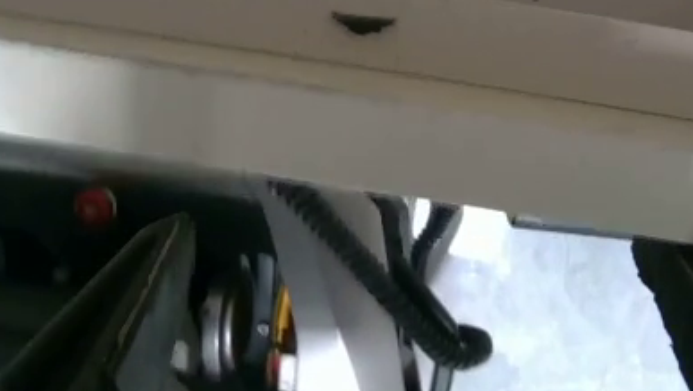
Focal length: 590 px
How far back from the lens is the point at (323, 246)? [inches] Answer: Its depth is about 18.8in.
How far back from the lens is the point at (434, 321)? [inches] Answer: Its depth is about 19.2in.
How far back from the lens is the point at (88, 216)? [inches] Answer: Its depth is about 19.6in.
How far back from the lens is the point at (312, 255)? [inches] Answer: Its depth is about 18.9in.
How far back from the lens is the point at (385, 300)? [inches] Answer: Its depth is about 18.9in.
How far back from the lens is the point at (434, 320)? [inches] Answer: Its depth is about 19.2in.
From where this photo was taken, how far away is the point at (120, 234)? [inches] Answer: 19.6in or so.
